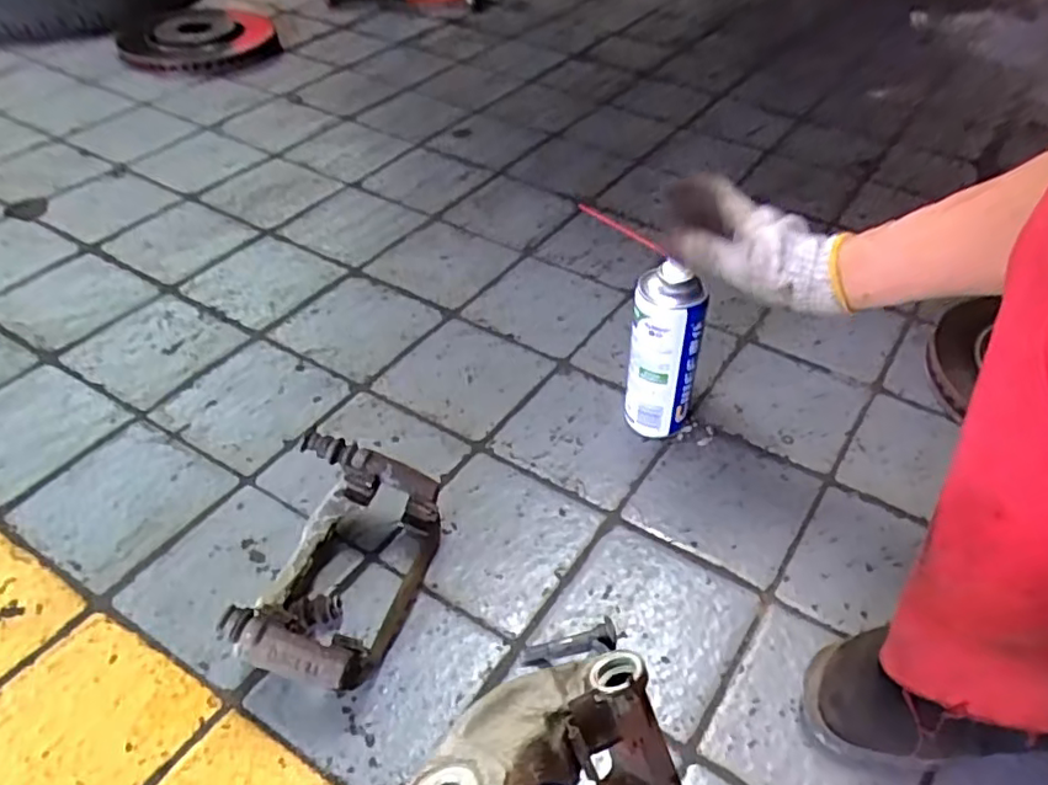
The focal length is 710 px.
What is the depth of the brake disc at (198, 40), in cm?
129.1
